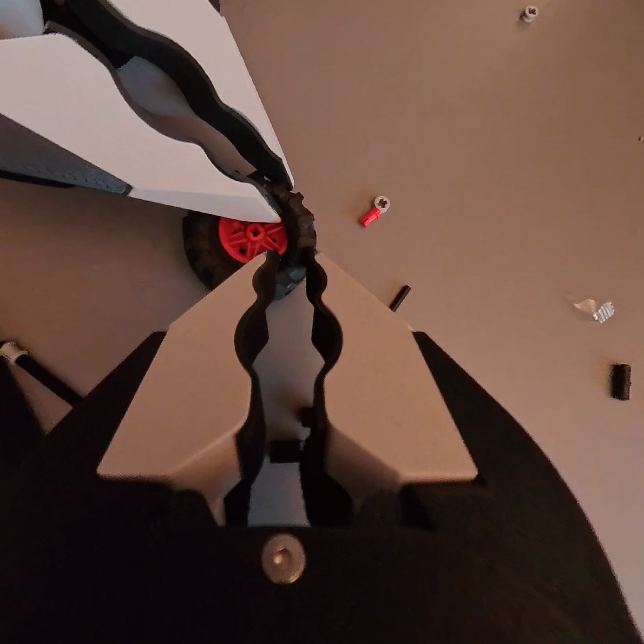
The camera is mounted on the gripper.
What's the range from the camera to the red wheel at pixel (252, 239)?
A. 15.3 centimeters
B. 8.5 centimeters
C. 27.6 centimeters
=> A. 15.3 centimeters
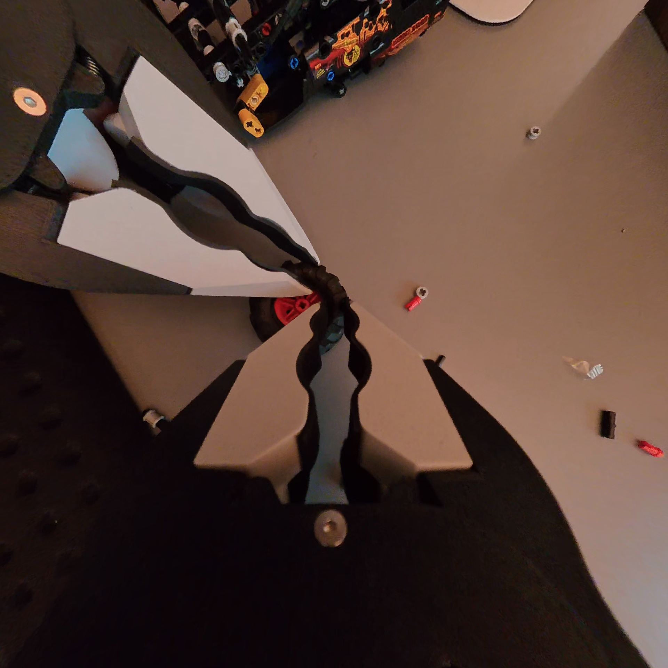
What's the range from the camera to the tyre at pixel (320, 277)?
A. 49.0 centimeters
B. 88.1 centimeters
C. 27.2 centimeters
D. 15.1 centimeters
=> D. 15.1 centimeters
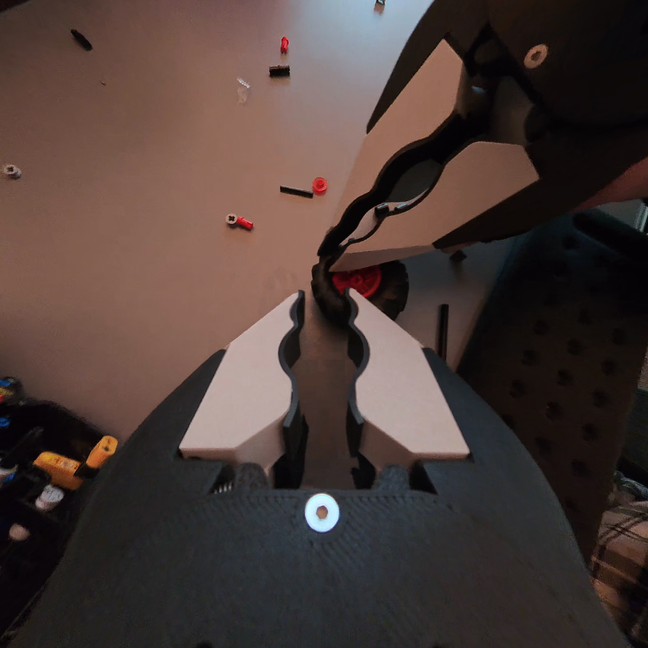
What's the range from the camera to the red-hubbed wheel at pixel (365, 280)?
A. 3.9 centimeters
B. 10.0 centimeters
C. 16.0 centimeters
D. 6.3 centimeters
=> C. 16.0 centimeters
